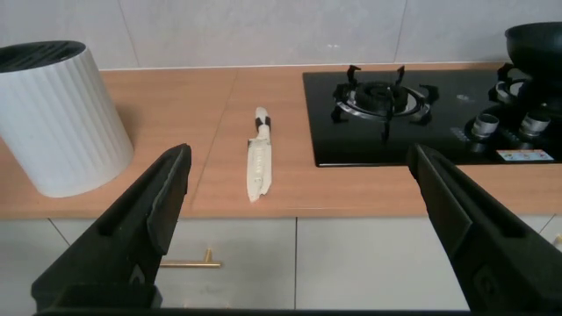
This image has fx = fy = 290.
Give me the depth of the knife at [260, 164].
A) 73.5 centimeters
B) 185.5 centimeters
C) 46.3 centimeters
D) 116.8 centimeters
C) 46.3 centimeters
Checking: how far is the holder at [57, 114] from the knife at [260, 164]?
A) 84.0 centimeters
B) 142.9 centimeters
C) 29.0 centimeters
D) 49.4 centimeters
C) 29.0 centimeters
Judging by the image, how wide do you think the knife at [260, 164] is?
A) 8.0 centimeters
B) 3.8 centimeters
B) 3.8 centimeters
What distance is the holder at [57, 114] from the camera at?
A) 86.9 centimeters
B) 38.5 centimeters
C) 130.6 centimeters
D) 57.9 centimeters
B) 38.5 centimeters
